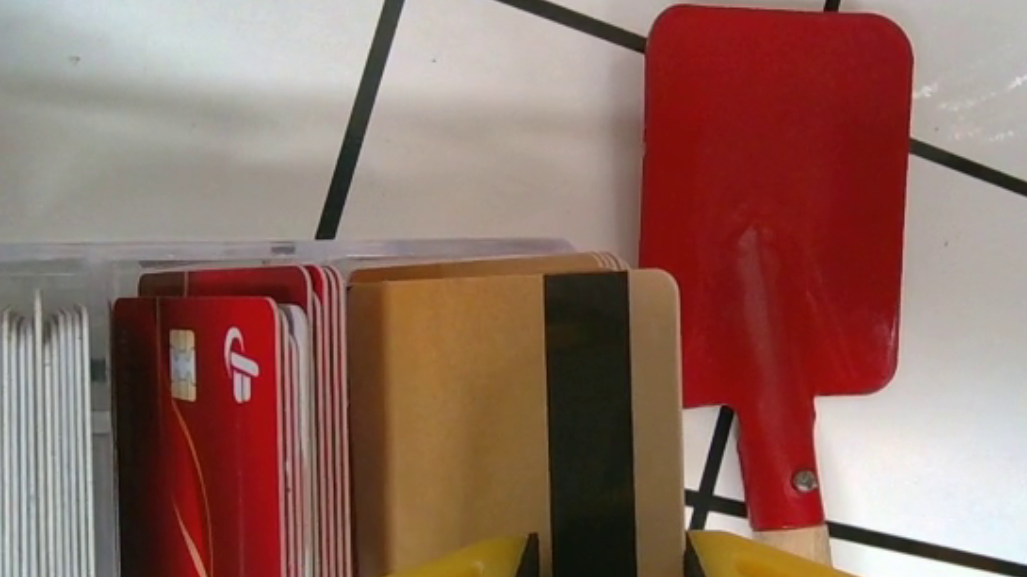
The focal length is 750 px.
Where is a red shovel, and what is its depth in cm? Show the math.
Position in the image: (773, 198)
Endpoints: (759, 531), (781, 11)
Span in the image = sqrt((781 - 759)^2 + (531 - 11)^2) = 520 px
Actual span: about 11.7 cm
Depth = focal length * actual span / span in the image = 750 * 11.7 / 520 = 16.9 cm
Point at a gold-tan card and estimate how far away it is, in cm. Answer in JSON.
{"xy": [462, 404], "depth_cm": 9.3}
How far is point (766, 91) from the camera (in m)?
0.166
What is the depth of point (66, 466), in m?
0.098
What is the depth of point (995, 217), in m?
0.197
